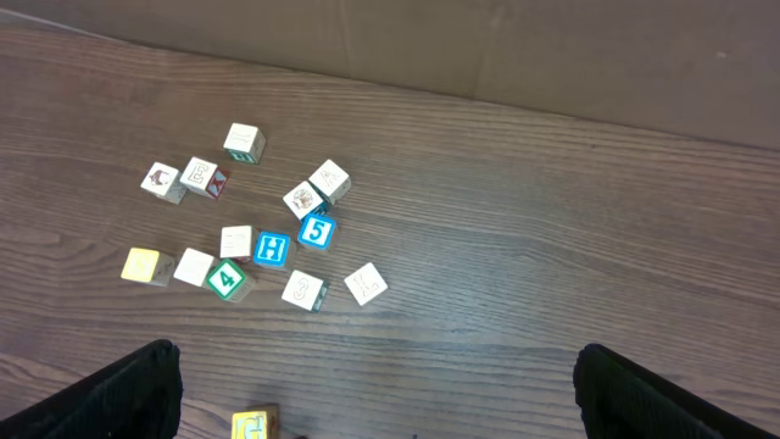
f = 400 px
To get to the white cube at (367,285) in this view, which way must the yellow block at (141,257) slide, left or right?
Right.
The pale cube at (307,288) is the target. Which way does the yellow block at (141,257) have to move in the image to reach it, right or left?
Right.
Compared with 5.3 centimetres, is the white cube at (367,285) wider? Return a boolean.
False
